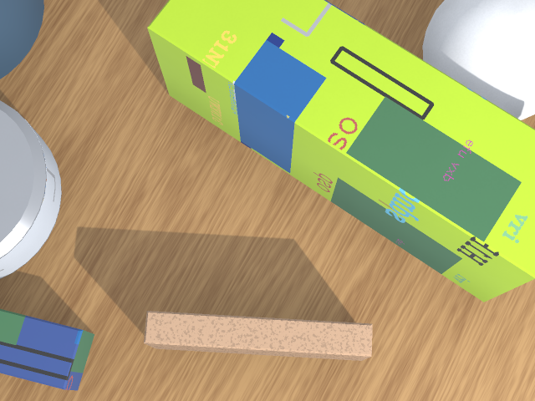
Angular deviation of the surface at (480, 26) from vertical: 64 degrees
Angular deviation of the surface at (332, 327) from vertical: 89 degrees
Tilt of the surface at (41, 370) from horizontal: 0 degrees
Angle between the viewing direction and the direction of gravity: 14 degrees
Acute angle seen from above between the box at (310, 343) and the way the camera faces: 86 degrees
